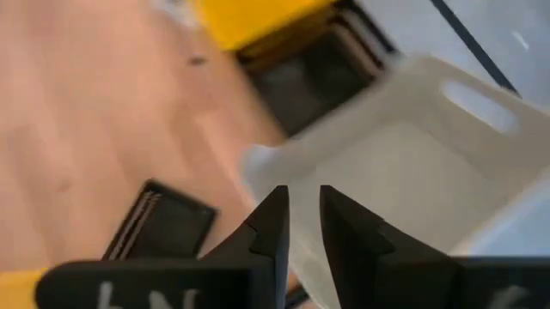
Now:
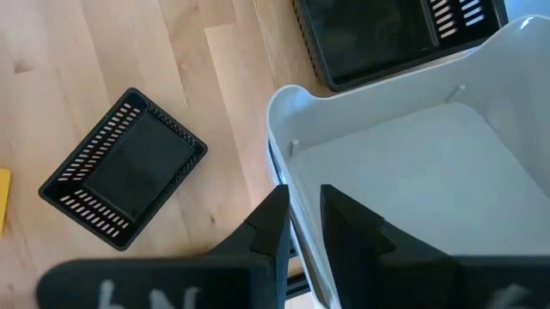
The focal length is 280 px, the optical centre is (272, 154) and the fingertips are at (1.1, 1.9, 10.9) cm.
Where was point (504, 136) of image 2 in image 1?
[436, 135]
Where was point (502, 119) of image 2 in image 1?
[429, 125]
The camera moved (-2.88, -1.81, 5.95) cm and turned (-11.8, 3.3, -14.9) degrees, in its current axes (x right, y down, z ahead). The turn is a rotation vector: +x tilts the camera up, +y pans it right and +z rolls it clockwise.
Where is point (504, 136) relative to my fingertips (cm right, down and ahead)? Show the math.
Same point in image 1: (436, 135)
Lens distortion: small
Without the rotation = (436, 135) rotated by (11.8, -3.3, 14.9) degrees = (425, 119)
Shift in x = 425 - 504 = -79 px
Pixels from centre = 425 - 272 = 153 px
Depth = (focal length * move right - pixels from centre * move ahead) / shift = (280 * (-2.88) - 153 * 5.95) / (-79) = (-806.4 - 910.35) / (-79) = -1716.75 / (-79) = 21.7 cm
Right of the camera ≈ 18.3 cm
Down from the camera ≈ -1.4 cm
Offset = (right, down, depth) - fingertips = (18.3, -1.4, 21.7) - (1.1, 1.9, 10.9) = (17.2, -3.3, 10.8) cm
Between the fingers? no
